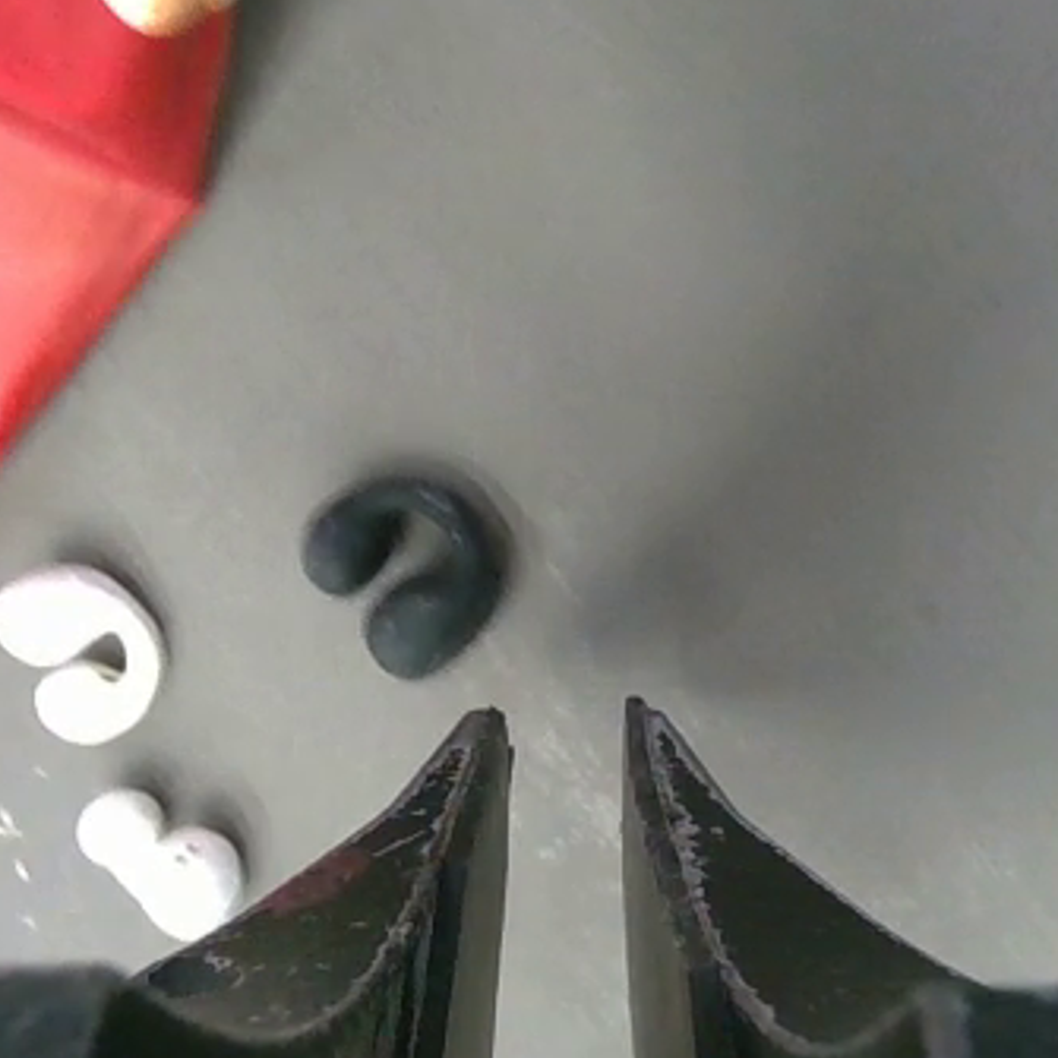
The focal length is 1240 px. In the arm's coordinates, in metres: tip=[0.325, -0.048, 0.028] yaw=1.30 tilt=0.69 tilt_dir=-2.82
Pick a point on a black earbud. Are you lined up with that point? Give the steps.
Black earbud: pixel (440, 611)
Spot straight below the gripper: (613, 689)
Error right in the picture: about -0.020 m
Error up in the picture: about 0.010 m
Picture right, in the arm's axes = (cos(yaw), sin(yaw)) = (cos(1.30), sin(1.30)) = (0.267, 0.964)
Picture up, in the arm's axes = (-sin(yaw), cos(yaw)) = (-0.964, 0.267)
Move = error right * picture right + error up * picture up = -0.020 * (0.267, 0.964) + 0.010 * (-0.964, 0.267) = (-0.015, -0.017) m
New position = tip + move = (0.325, -0.048) + (-0.015, -0.017) = (0.310, -0.065) m
Length of the move = sqrt((-0.015)^2 + (-0.017)^2) = 0.023 m
Lined up (within 0.02 m)? 0.023 >= 0.02, so no
